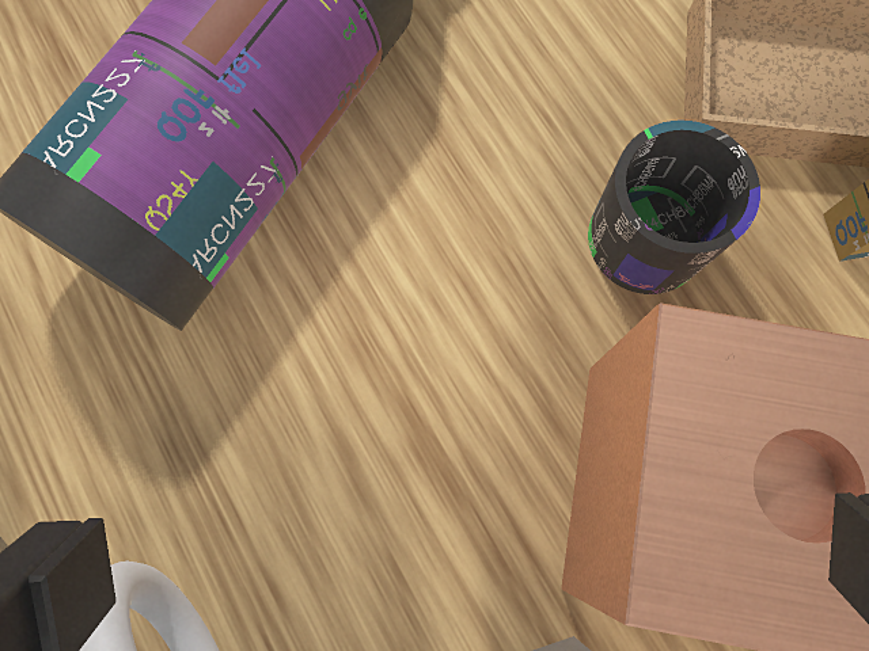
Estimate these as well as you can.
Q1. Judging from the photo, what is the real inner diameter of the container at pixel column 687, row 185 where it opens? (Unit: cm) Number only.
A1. 3.3

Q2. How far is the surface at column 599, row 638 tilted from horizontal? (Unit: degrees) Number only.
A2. 0

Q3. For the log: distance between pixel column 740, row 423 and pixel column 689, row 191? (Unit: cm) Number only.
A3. 10.1

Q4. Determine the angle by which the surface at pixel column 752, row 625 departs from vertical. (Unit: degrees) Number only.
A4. 90

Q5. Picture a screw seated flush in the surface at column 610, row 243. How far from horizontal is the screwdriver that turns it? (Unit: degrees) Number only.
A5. 1

